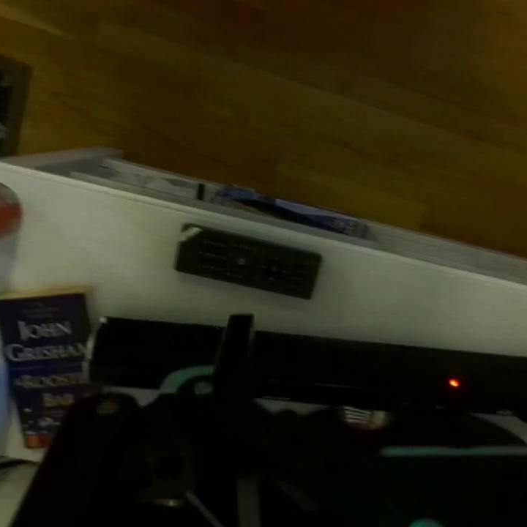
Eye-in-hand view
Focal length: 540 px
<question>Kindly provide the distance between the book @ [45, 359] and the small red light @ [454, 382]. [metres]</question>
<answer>Looks like 0.467 m.</answer>
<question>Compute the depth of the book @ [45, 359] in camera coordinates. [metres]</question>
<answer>Maybe 0.622 m.</answer>
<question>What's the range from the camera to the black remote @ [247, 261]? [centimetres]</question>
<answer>That's 61.1 cm.</answer>
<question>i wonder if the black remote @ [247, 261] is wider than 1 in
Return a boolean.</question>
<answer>True</answer>
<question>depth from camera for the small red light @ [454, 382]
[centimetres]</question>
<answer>Approximately 59.0 cm.</answer>
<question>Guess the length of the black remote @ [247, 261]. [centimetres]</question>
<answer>Probably 16.1 cm.</answer>
